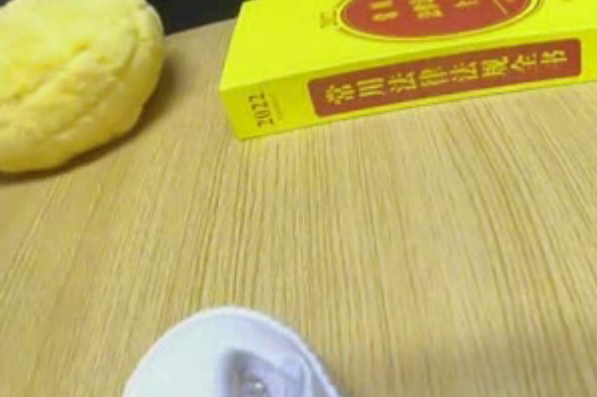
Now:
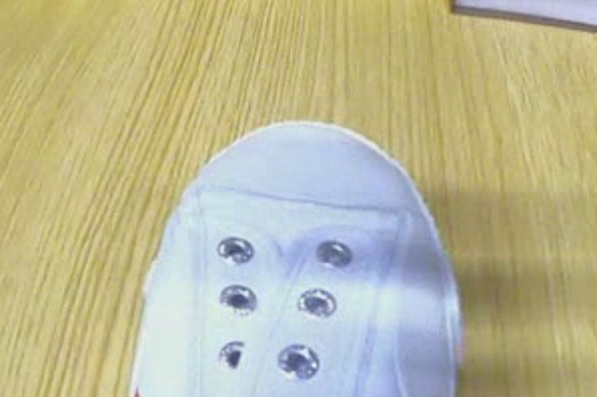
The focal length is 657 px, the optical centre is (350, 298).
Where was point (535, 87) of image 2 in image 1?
out of view
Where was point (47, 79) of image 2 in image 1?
[370, 231]
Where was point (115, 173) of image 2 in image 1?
[517, 311]
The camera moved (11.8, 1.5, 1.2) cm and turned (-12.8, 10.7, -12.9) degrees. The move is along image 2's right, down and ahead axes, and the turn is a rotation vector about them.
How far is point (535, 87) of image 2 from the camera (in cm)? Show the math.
Match in image 1: out of view, so can't triangulate
Estimated depth ≈ 29.8 cm
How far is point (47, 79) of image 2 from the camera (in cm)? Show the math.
Match in image 1: (370, 231)
Lens distortion: too large to triangulate
Estimated depth ≈ 28.5 cm
